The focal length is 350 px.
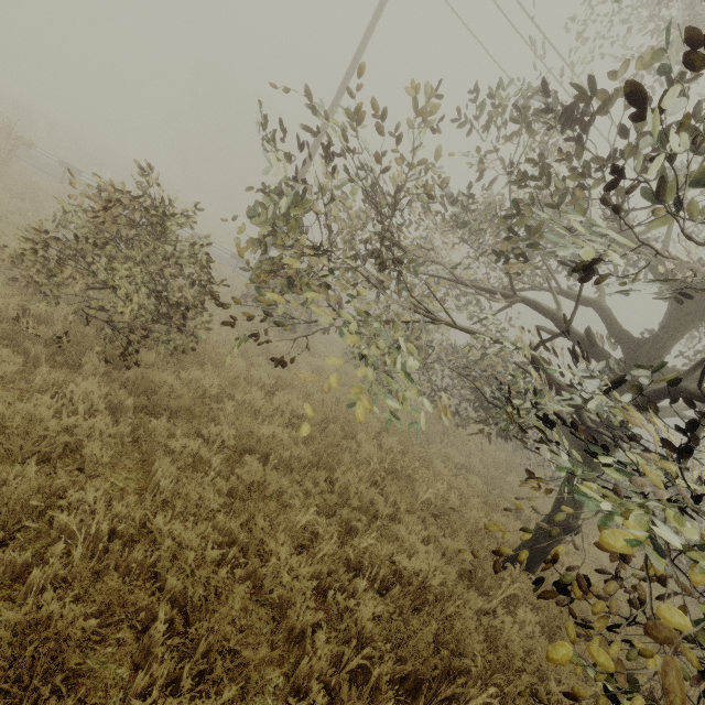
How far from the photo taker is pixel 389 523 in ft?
17.5

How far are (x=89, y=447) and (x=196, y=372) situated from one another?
219 cm

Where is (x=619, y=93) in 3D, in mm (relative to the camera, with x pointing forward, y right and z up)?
(3199, 2424, 2354)

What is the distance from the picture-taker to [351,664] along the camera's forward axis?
9.98 feet

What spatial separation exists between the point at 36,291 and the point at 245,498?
190 inches

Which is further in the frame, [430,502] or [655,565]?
[430,502]

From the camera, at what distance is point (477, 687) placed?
3.37m

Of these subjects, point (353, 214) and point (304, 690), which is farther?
point (353, 214)

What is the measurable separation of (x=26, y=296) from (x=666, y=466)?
8.36 metres

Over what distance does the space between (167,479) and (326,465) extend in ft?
8.98

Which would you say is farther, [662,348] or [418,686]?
[662,348]

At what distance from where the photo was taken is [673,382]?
295 cm

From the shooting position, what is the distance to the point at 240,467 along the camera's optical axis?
5023 millimetres

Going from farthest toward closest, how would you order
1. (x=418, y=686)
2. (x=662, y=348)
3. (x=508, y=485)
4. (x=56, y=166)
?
(x=56, y=166) → (x=508, y=485) → (x=662, y=348) → (x=418, y=686)

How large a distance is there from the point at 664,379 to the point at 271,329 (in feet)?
30.9

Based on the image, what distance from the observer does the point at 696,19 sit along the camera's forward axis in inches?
291

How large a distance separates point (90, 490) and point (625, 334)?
7644 mm

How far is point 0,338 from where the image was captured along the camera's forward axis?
4.94m

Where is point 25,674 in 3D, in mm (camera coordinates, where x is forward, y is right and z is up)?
(2084, -1931, -1905)

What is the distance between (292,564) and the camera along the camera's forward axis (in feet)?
12.0

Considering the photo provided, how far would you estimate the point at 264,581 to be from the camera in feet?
12.1

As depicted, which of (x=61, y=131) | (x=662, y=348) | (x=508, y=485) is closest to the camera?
(x=662, y=348)

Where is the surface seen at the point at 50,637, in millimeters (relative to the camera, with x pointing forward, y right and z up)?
(2088, -1791, -1687)
